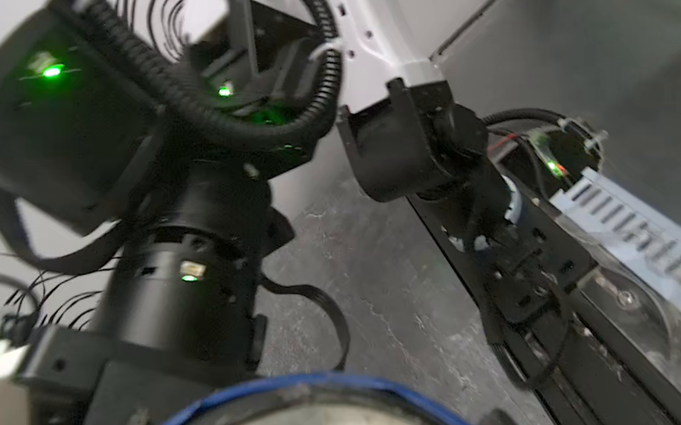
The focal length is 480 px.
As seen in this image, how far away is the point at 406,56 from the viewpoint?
31.7 cm

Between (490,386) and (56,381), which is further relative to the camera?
(490,386)

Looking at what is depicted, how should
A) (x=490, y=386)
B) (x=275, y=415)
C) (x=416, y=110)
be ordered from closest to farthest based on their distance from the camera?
1. (x=275, y=415)
2. (x=416, y=110)
3. (x=490, y=386)

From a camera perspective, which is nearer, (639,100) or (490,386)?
(490,386)

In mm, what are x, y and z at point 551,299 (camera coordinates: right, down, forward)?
(141, 53, 338)

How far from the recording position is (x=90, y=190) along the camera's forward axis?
16.6 centimetres

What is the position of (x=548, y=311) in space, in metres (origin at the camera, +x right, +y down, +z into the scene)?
(0.140, 0.061, 0.342)

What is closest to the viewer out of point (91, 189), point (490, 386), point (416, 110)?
point (91, 189)

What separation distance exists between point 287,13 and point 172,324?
161 mm

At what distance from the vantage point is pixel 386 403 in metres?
0.08

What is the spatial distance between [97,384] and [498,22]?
60.8 cm

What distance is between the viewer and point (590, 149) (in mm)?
392

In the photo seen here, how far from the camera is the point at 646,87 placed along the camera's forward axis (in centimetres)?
39.1

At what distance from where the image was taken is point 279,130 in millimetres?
203

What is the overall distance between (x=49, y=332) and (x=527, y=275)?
31.5 cm

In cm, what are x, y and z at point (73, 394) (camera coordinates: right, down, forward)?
(-6.4, 4.0, 11.7)

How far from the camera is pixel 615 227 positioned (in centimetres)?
34.3

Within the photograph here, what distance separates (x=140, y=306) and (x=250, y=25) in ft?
0.45

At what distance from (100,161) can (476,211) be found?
0.887 ft

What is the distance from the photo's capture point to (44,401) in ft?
0.39

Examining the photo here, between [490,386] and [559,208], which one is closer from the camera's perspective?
[490,386]

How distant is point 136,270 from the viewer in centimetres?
16.8

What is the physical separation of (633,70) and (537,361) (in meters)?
0.25
